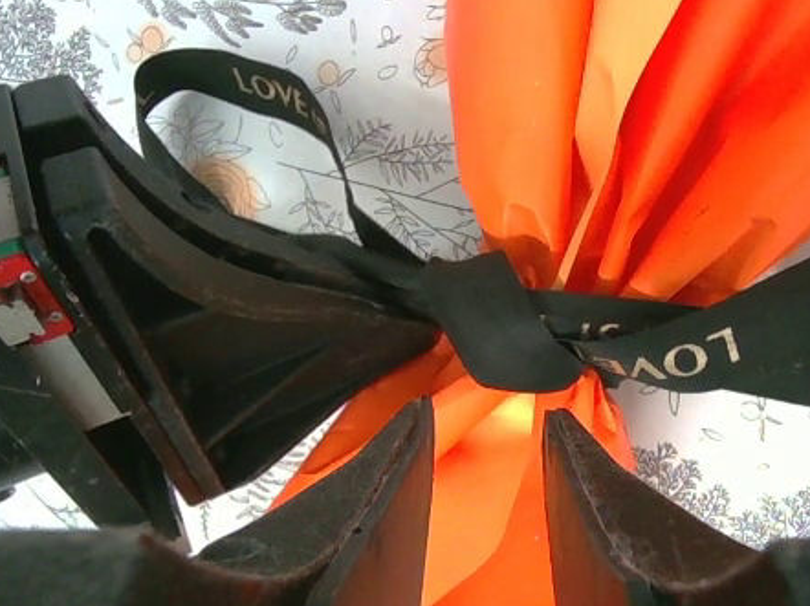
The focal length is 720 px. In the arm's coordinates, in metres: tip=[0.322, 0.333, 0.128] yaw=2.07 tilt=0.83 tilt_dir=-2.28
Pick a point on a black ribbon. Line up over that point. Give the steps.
Black ribbon: at (781, 341)
Going straight down, the gripper lands at: (554, 382)
Offset right in the image ≈ 0.057 m
Offset up in the image ≈ 0.012 m
Image right, in the arm's axes = (cos(yaw), sin(yaw)) = (cos(2.07), sin(2.07)) = (-0.479, 0.878)
Image up, in the arm's axes = (-sin(yaw), cos(yaw)) = (-0.878, -0.479)
Move = offset right × image right + offset up × image up = 0.057 × (-0.479, 0.878) + 0.012 × (-0.878, -0.479) = (-0.038, 0.044) m
New position = tip + move = (0.322, 0.333) + (-0.038, 0.044) = (0.284, 0.377) m
Distance to move = √((-0.038)² + 0.044²) = 0.058 m
Already lined up (within 0.02 m)? 0.058 ≥ 0.02, so no
